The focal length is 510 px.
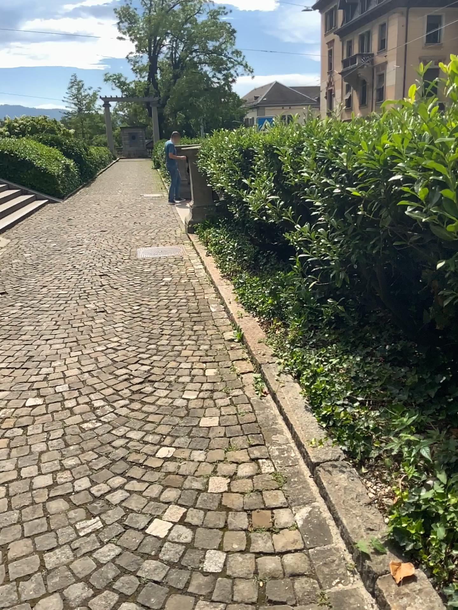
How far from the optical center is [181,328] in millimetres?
4160

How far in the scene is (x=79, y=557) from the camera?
6.08ft

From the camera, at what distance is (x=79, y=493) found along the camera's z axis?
2193 mm

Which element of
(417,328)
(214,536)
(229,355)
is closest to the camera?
(214,536)

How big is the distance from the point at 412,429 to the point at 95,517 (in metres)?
1.39

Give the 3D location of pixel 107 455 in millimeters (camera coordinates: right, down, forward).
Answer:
(-587, 764, 2469)

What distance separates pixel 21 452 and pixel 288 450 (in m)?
1.32

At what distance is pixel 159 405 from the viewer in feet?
9.68

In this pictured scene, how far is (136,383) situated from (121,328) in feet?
3.46

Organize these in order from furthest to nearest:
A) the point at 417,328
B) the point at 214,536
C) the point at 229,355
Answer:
1. the point at 229,355
2. the point at 417,328
3. the point at 214,536

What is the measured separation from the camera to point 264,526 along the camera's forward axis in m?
1.97

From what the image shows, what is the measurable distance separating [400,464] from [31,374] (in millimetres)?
2434

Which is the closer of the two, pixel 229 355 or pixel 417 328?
pixel 417 328

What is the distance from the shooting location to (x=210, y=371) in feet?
11.0

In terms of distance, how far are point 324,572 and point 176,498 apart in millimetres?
689

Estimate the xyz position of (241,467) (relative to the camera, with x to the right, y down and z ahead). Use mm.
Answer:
(60, 779, 2342)

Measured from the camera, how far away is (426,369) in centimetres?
265

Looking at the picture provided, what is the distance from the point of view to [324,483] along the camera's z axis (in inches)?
83.2

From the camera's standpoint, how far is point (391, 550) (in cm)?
171

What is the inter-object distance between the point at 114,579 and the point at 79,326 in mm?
2767

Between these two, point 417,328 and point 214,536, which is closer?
point 214,536

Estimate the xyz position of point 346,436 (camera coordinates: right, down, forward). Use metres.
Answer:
(0.55, 0.64, 2.36)
